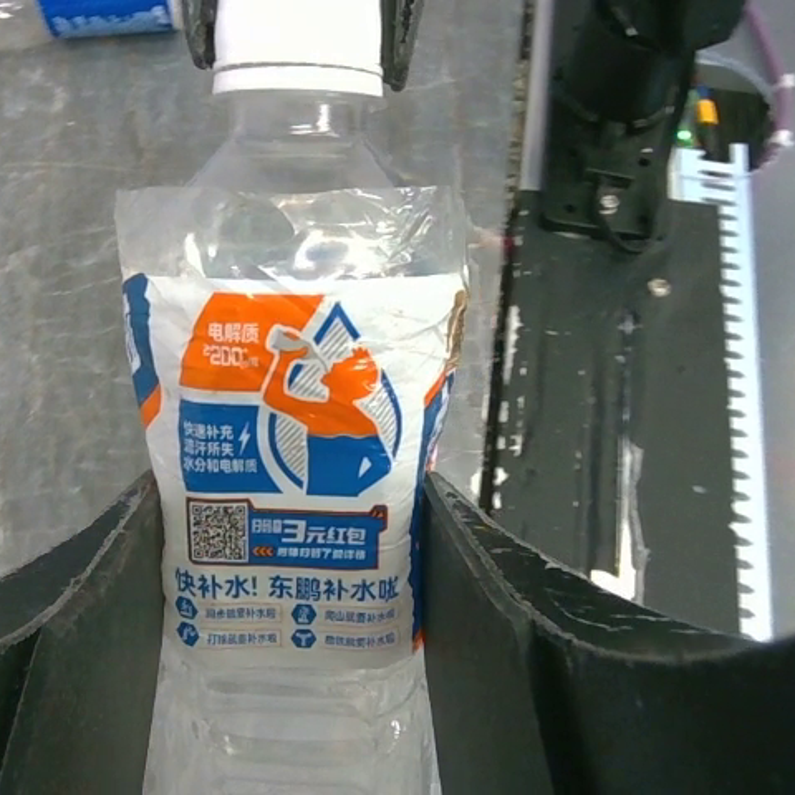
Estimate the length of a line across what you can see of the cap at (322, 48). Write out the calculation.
True size ~ 2.7 cm
Edges: (216, 48), (380, 48)
Size in pixels = 380 - 216 = 164 px
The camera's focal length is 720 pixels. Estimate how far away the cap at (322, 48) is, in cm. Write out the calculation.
Distance from the camera = focal length * true size / size in pixels = 720 * 2.7 / 164 = 11.9 cm
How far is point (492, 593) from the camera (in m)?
0.089
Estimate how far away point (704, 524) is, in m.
0.332
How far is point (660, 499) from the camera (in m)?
0.337
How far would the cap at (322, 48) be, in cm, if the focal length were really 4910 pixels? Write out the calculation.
Distance from the camera = focal length * true size / size in pixels = 4910 * 2.7 / 164 = 80.8 cm
